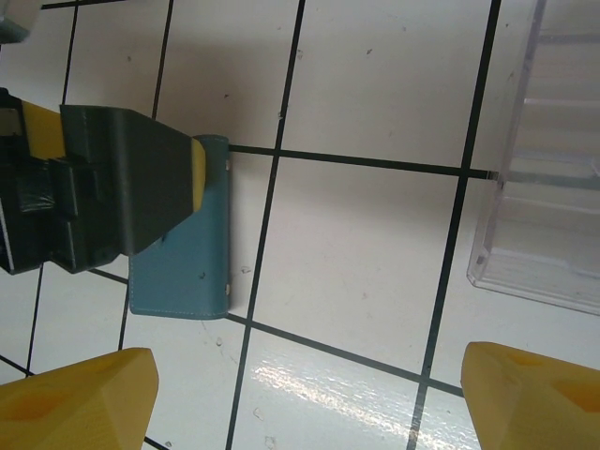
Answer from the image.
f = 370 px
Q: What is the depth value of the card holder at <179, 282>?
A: 21.6 centimetres
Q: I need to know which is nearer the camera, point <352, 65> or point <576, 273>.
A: point <576, 273>
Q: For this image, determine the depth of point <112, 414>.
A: 7.4 centimetres
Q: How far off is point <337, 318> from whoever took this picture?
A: 19.4 centimetres
